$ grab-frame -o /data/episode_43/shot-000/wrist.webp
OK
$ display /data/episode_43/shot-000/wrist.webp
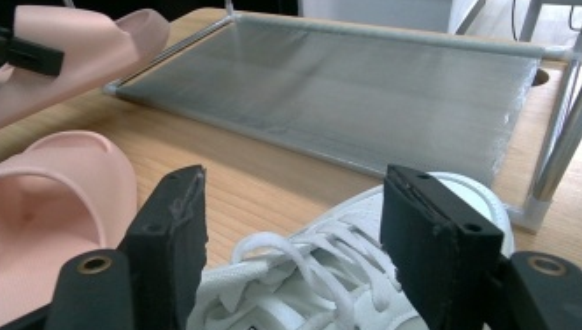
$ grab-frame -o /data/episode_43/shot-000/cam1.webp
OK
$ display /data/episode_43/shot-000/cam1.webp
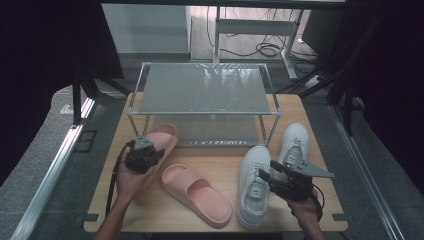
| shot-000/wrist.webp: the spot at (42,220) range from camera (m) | 0.305 |
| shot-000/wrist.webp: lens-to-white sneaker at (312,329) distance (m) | 0.118 |
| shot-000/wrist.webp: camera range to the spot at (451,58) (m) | 0.445 |
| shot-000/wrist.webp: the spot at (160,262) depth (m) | 0.070 |
